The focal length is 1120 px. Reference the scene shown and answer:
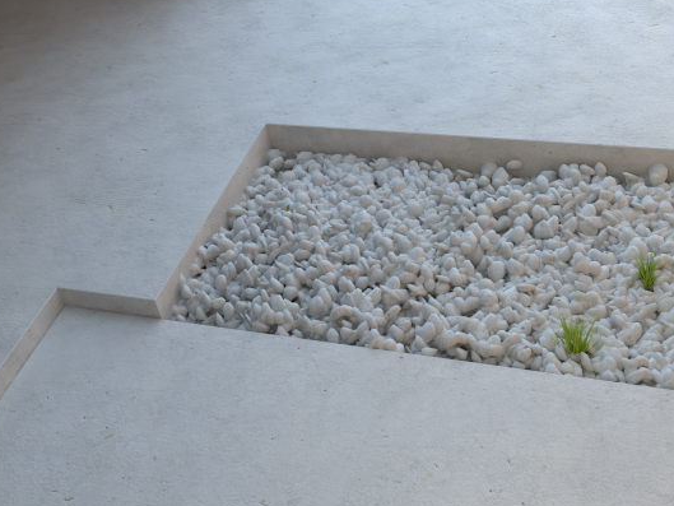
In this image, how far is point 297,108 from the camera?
3122 mm

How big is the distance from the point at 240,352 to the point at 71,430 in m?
0.41

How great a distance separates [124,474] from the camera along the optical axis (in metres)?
2.30

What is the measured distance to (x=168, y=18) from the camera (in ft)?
11.9

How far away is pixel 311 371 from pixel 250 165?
0.79 metres

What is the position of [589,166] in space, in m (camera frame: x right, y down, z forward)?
(0.62, -0.21, 2.83)

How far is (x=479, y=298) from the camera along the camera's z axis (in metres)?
2.55

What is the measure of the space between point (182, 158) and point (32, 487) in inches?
41.6

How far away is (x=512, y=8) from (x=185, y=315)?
1.37m

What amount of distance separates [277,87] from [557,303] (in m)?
1.14

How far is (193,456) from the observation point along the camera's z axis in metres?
2.31

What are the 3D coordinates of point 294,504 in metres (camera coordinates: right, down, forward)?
(-0.08, 0.49, 2.18)

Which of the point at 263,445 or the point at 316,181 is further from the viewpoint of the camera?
the point at 316,181

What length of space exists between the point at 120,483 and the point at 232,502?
0.26 meters

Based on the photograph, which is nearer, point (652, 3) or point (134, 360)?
point (134, 360)

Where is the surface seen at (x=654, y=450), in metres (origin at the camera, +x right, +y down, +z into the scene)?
(0.61, 0.38, 2.14)

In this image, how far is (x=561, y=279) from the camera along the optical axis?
8.40ft

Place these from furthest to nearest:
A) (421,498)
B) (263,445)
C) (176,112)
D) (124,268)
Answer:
(176,112) > (124,268) > (263,445) > (421,498)

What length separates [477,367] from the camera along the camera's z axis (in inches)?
93.4

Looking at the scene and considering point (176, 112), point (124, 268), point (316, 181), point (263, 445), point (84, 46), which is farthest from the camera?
point (84, 46)

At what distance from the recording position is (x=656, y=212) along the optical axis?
2677 millimetres

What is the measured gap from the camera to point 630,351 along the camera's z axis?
2.40 meters
